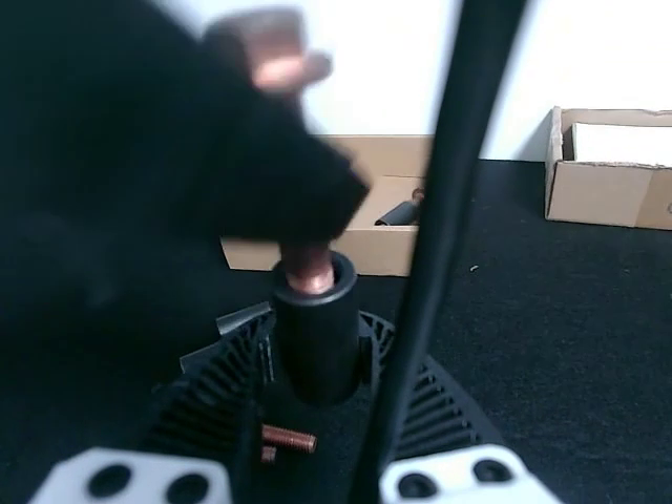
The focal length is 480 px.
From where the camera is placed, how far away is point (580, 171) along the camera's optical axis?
12.41 inches

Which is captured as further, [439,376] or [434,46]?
[434,46]

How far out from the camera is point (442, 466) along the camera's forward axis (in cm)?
7.6

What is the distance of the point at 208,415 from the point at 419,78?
0.375 meters

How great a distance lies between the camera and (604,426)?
0.701ft

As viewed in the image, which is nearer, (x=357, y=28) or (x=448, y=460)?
(x=448, y=460)

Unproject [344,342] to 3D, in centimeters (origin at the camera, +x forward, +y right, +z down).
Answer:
(11.0, 0.3, 2.3)

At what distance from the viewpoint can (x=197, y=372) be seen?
9.7cm

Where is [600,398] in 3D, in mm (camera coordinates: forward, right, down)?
(226, 128, 73)

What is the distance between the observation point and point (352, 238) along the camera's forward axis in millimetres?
280

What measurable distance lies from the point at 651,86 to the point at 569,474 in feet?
0.984

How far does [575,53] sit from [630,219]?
136 millimetres

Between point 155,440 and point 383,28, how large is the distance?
38.4cm

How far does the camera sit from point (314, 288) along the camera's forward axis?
0.335 ft

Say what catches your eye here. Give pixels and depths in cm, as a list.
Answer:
- sleeve (315, 336): 10.6 cm

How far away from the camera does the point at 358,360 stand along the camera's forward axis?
11.9cm

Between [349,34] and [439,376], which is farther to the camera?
[349,34]

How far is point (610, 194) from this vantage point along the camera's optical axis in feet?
1.036
